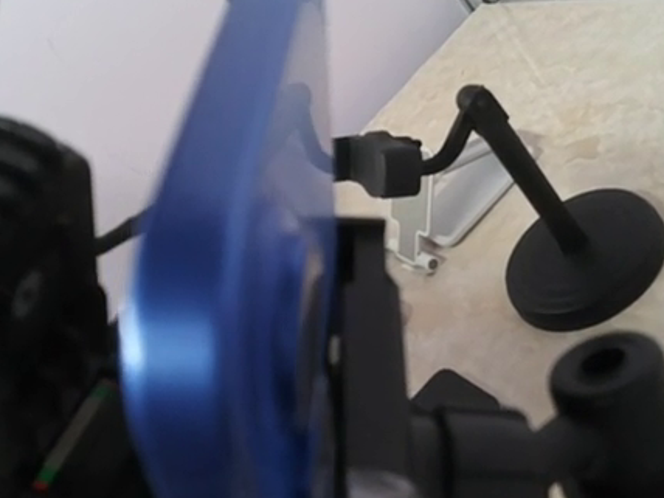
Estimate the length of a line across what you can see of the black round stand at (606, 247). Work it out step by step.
Real size ≈ 11.0 cm
Edge pixels: (515, 308), (657, 214)
Size in the image = √((657 − 515)² + (308 − 214)²) = 170 px
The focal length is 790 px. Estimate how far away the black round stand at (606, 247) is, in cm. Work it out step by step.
Distance from the camera = focal length × real size ÷ size in the image = 790 × 11.0 ÷ 170 = 51.1 cm
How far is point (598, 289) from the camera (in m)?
0.469
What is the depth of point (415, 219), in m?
0.618
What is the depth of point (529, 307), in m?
0.501
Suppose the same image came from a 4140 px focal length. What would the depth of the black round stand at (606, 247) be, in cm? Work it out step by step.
Distance from the camera = focal length × real size ÷ size in the image = 4140 × 11.0 ÷ 170 = 267.9 cm
